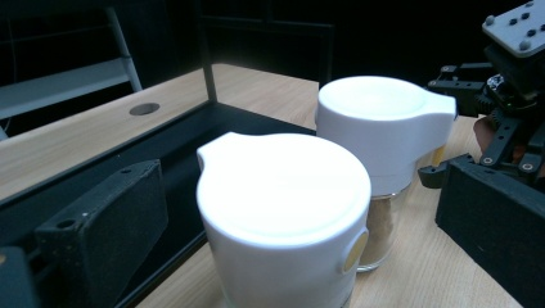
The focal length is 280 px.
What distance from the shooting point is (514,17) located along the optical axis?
204 mm

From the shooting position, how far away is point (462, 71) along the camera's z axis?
0.268 m

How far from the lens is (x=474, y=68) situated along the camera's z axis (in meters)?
0.259

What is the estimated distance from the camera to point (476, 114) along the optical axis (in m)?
0.266

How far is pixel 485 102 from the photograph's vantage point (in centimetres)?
24.5

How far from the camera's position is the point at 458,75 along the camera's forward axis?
0.273 m

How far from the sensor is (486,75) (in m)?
0.255
